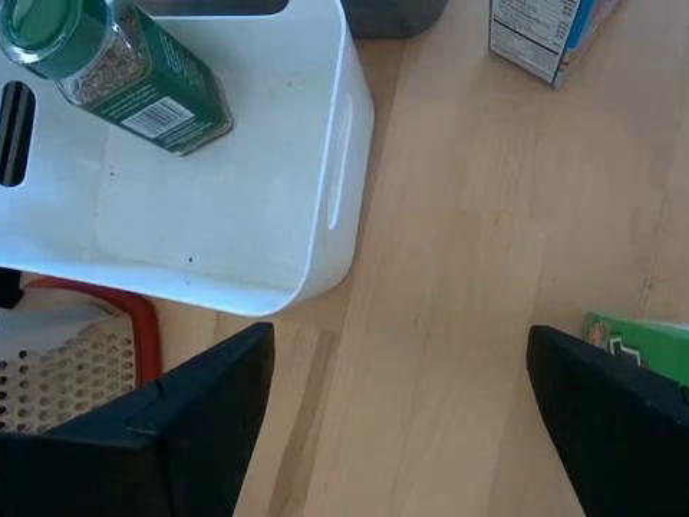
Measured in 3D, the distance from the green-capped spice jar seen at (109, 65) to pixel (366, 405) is 205 millimetres.
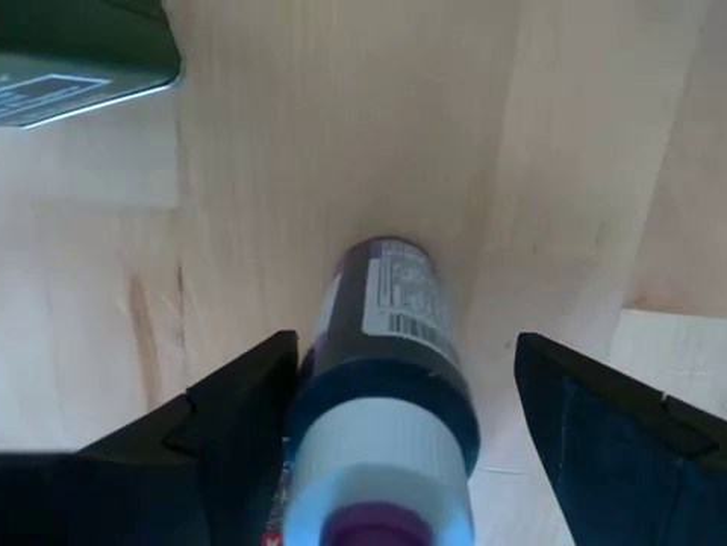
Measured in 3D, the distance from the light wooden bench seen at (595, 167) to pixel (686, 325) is 61 millimetres.
